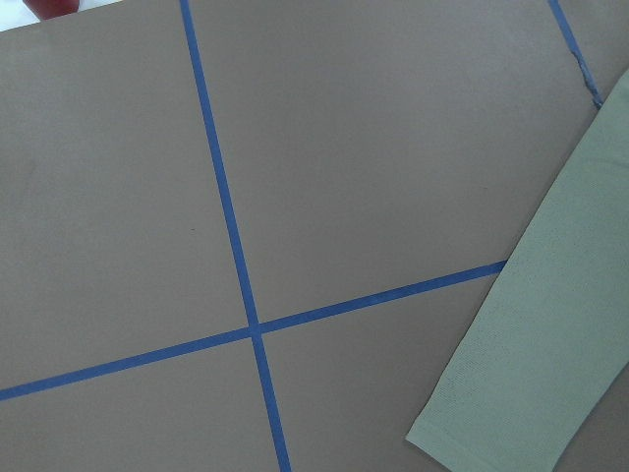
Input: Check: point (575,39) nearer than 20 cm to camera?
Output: nope
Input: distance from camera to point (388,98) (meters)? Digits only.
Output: 0.487
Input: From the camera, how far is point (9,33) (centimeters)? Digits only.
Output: 52.1
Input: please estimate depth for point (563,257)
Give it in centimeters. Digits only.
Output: 44.4
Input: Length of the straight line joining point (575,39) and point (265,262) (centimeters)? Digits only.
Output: 41.1
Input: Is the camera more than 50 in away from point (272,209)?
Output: nope
